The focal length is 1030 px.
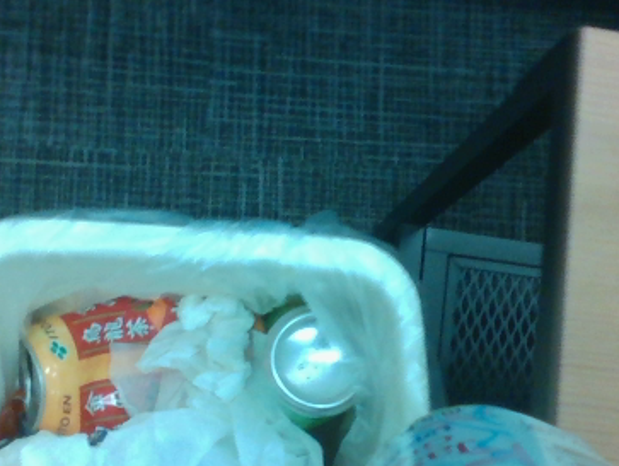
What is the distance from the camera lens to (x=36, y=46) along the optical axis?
0.498 m

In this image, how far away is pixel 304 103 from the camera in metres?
0.513

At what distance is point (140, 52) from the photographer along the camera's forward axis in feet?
1.657

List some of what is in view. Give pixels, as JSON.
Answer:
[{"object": "can", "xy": [312, 364]}]

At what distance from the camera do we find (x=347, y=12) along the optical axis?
1.712 ft

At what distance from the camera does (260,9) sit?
51.6cm
